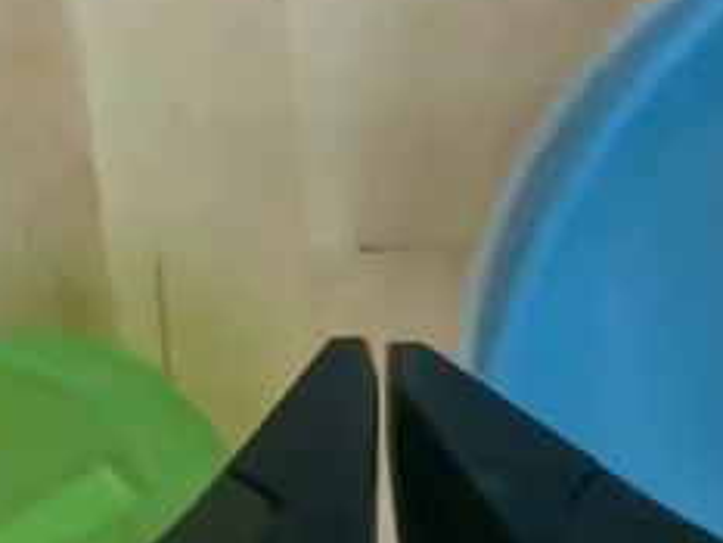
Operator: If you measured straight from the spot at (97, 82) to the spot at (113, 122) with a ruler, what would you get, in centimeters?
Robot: 0.9 centimeters
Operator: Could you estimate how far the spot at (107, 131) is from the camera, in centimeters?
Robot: 21.9 centimeters
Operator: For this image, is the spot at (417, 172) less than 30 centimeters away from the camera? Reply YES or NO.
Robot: YES
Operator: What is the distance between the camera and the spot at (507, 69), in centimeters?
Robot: 21.0 centimeters
